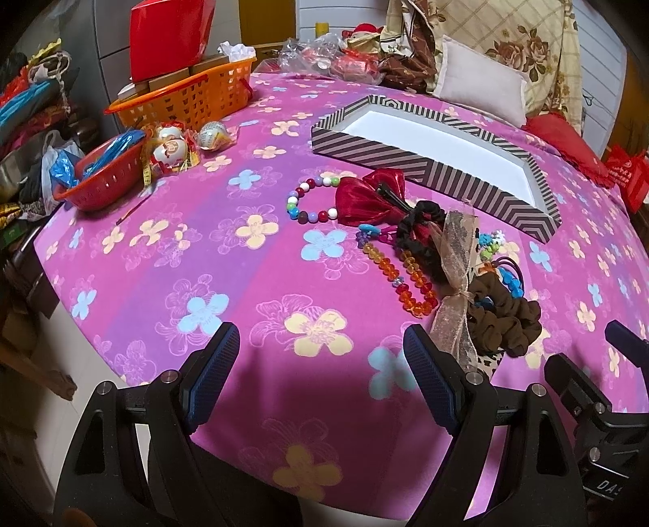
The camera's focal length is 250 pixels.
How far does the red bow near 371,197 sit from the orange basket near 191,97?
A: 355 millimeters B: 234 millimeters C: 101 millimeters D: 154 millimeters
-> A
Let me know the depth of the sheer ribbon near 456,284.
A: 306 millimeters B: 68 millimeters C: 144 millimeters D: 648 millimeters
-> C
Distance of the orange basket near 191,97 from the lens?
A: 308 millimeters B: 149 millimeters
-> A
